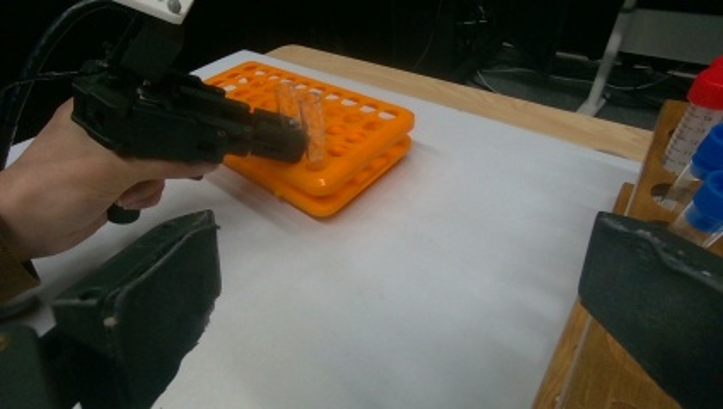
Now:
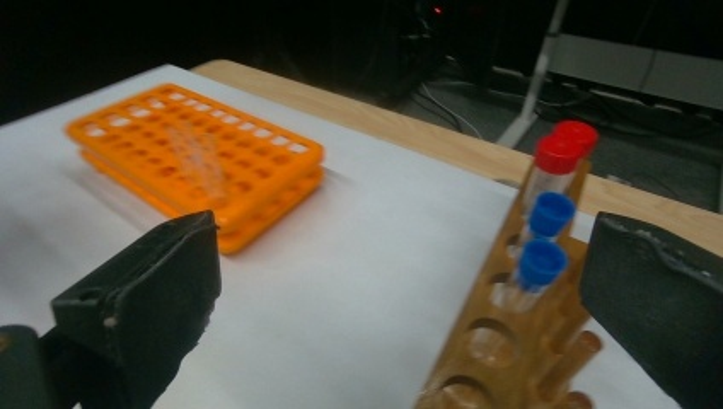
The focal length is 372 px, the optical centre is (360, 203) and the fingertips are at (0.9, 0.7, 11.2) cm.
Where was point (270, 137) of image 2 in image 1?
[356, 106]
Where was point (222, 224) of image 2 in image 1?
[319, 186]
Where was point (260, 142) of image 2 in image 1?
[347, 110]
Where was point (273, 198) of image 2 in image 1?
[366, 164]
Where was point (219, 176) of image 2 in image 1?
[315, 139]
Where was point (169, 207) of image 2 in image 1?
[262, 173]
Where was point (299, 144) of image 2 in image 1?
[385, 112]
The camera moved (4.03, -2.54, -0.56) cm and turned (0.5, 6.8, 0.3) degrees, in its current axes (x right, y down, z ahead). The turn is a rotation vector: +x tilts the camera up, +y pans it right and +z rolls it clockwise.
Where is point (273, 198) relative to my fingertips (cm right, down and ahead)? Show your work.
Match in image 1: (366, 164)
Lens distortion: small
Without the rotation = (366, 164) rotated by (-0.5, -6.8, -0.3) degrees = (322, 167)
Shift in x = 322 - 273 = 49 px
Pixels from centre = 322 - 360 = -38 px
Depth = (focal length * move right - pixels from centre * move ahead) / shift = (372 * 4.03 - (-38) * (-0.56)) / 49 = (1499.16 - 21.28) / 49 = 1477.88 / 49 = 30.2 cm
Right of the camera = (x - centre x) * depth / focal length = (273 - 360) * 30.2 / 372 = -7.1 cm
Down from the camera = (y - centre y) * depth / focal length = (198 - 203) * 30.2 / 372 = -0.4 cm
From the fingertips = (right, down, depth) - fingertips = (-7.1, -0.4, 30.2) - (0.9, 0.7, 11.2) = (-8.0, -1.1, 19.0) cm
Between the fingers? no
